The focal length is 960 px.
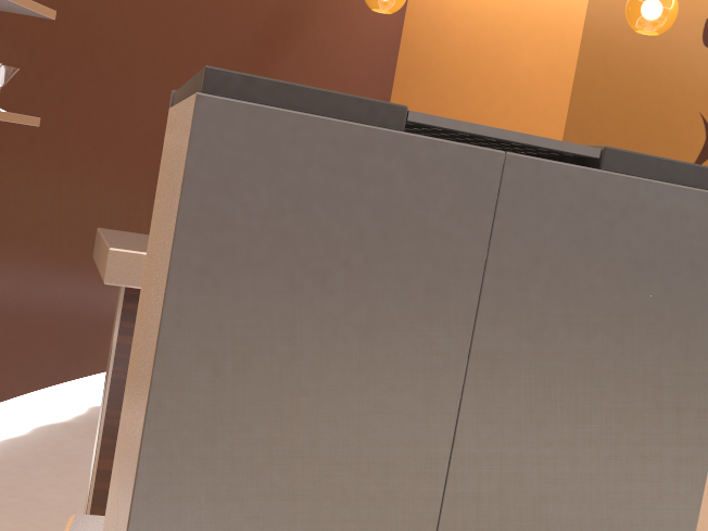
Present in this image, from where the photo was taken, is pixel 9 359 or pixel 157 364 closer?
pixel 157 364

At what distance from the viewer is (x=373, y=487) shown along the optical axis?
425mm

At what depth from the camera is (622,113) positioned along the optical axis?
6838 mm

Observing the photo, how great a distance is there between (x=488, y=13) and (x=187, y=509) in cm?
736

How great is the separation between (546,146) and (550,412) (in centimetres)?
12

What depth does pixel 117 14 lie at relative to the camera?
482 cm

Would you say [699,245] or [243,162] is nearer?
[243,162]

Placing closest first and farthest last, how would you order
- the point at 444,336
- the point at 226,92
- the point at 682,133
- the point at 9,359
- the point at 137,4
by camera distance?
the point at 226,92 < the point at 444,336 < the point at 9,359 < the point at 137,4 < the point at 682,133

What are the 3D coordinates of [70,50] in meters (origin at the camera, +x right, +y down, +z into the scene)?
(-1.30, -0.99, 4.48)

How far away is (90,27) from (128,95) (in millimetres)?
510

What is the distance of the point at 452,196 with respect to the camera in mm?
416

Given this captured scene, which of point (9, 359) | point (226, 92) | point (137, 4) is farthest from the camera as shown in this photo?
point (137, 4)

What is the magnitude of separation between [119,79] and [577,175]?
4.79 m

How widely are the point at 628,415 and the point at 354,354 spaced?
0.14m

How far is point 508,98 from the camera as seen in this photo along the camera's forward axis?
7.30 m

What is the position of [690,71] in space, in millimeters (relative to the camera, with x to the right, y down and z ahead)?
(2345, -1357, 6594)

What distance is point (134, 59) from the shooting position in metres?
5.04

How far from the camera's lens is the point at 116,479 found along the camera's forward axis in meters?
0.56

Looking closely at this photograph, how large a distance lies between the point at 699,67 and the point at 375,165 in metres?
6.73

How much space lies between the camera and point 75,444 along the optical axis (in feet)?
14.4

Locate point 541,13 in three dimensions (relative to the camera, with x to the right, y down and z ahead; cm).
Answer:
(141, -190, 717)

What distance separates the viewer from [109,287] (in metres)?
5.24

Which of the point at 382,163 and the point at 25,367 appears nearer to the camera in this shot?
the point at 382,163
